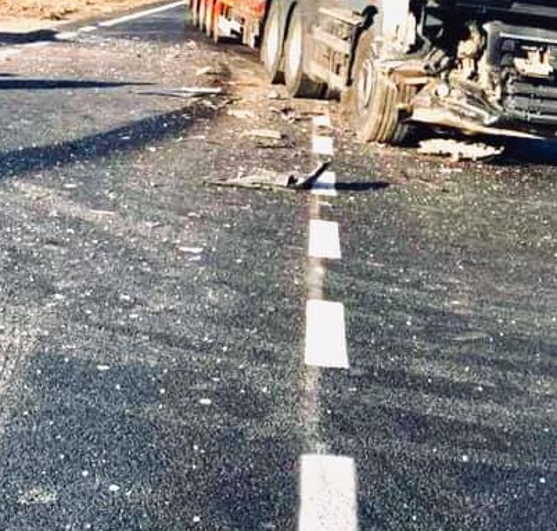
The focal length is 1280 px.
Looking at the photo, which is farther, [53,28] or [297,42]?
[53,28]

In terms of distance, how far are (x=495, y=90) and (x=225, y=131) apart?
288 centimetres

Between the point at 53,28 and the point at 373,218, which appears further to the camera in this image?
the point at 53,28

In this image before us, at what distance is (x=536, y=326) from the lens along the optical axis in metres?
6.45

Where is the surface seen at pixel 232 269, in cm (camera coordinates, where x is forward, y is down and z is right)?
(711, 2, -25)

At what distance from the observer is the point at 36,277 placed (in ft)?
21.9

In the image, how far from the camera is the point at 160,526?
4.01 meters

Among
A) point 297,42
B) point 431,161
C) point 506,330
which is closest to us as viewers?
point 506,330

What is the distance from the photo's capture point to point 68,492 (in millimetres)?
4212

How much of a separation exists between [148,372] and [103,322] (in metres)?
0.72

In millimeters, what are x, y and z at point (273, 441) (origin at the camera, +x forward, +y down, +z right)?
(4698, 633, -14)

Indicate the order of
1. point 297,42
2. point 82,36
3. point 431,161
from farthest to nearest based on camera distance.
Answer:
point 82,36 → point 297,42 → point 431,161

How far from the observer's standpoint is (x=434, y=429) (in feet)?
16.2

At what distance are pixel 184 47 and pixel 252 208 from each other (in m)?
12.0

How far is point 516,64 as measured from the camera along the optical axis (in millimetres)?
10285

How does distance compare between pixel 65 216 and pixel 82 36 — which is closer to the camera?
pixel 65 216

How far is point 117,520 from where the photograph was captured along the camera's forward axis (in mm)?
4036

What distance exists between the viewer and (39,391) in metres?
5.07

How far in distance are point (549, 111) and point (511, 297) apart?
12.5ft

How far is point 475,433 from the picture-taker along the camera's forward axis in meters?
4.92

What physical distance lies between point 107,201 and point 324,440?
423cm

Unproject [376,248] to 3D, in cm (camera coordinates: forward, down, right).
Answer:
(789, -10, 60)

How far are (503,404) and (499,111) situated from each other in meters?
5.51
